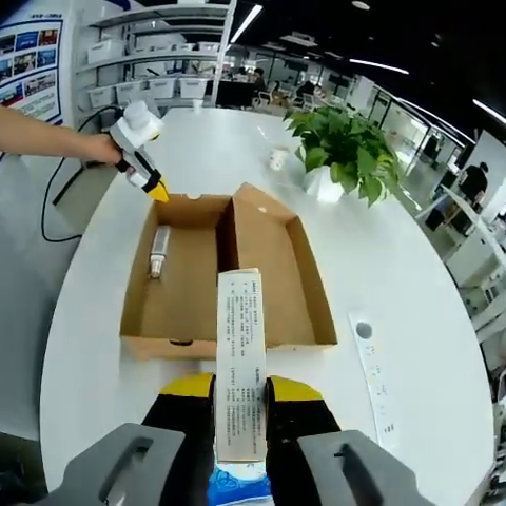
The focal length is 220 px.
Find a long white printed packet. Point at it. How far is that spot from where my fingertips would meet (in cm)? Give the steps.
Where the fingertips would meet: pixel (260, 363), depth ≈ 12.8 cm
Long white printed packet: pixel (240, 348), depth ≈ 11.6 cm
Ahead = object depth − fingertip depth = 11.6 − 12.8 = -1.2 cm
Right of the fingertips ≈ -1.2 cm
Down from the fingertips ≈ -1.4 cm
Distance = √(ahead² + right² + down²) = √((-1.2)² + (-1.2)² + (-1.4)²) = 2.2 cm
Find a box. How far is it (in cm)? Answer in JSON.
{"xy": [186, 306], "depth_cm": 36.3}
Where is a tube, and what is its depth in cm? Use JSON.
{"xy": [158, 251], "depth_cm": 38.7}
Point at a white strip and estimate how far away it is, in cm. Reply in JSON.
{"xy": [375, 374], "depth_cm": 33.7}
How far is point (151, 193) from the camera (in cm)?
37.0
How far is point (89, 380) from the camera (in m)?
0.254
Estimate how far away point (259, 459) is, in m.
0.080
